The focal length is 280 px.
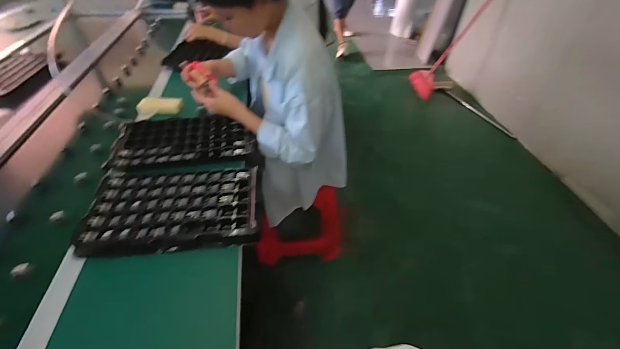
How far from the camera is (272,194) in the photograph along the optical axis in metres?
0.988

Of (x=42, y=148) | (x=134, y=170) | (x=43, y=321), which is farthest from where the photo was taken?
(x=42, y=148)

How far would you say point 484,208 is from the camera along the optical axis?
172.0 cm

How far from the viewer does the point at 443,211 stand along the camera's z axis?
6.162 ft

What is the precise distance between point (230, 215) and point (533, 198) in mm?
1666

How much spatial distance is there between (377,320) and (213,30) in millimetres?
1565

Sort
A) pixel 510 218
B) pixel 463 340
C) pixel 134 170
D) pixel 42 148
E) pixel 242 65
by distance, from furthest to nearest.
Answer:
pixel 510 218 > pixel 42 148 > pixel 463 340 > pixel 242 65 > pixel 134 170

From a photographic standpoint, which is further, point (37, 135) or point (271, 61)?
point (37, 135)

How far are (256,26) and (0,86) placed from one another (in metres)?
1.058

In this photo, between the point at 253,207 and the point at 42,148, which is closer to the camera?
the point at 253,207

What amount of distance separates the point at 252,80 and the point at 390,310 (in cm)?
120.9

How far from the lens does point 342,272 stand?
1.524 meters

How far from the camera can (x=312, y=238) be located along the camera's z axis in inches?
46.53

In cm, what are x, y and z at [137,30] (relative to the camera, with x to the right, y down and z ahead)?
(-105.0, -87.9, 172.6)

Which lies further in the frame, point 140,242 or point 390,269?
point 390,269

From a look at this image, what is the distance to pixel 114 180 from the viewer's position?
2.201ft

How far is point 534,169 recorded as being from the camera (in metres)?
1.615

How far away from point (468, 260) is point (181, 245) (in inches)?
46.51

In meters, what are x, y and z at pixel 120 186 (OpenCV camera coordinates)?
(-0.439, 0.028, 0.656)

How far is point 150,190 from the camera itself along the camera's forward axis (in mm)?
650

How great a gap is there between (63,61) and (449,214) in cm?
216.9

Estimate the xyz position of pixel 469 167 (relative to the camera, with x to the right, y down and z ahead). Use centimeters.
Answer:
(114.8, -5.3, 203.2)

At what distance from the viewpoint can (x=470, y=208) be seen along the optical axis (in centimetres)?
178.7
